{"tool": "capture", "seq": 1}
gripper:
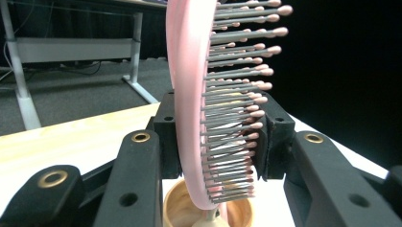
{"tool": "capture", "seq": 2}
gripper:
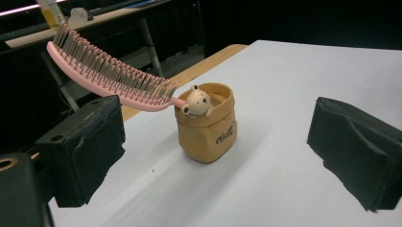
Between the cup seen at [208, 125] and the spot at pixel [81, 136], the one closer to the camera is the spot at pixel [81, 136].
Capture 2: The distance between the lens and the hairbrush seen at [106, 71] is 17.4 centimetres.
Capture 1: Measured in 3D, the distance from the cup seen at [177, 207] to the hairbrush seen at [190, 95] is 13.2 centimetres.
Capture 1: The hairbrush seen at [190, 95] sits 6.7 centimetres from the camera.
